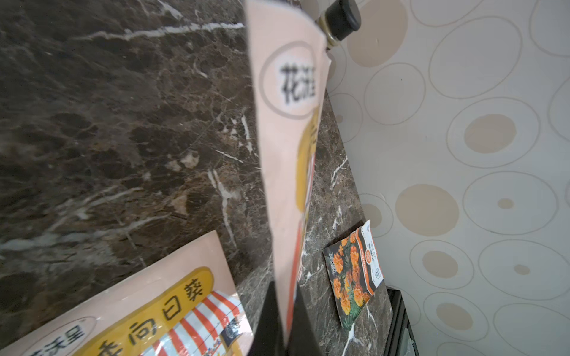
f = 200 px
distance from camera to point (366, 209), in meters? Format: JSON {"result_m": 0.476}
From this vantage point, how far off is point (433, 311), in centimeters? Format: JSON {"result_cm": 44.3}
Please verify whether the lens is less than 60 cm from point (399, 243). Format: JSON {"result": true}
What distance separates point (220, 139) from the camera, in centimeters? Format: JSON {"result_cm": 19.3}
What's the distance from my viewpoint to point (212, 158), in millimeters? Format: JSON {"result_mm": 184}
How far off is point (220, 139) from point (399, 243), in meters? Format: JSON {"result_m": 0.448}
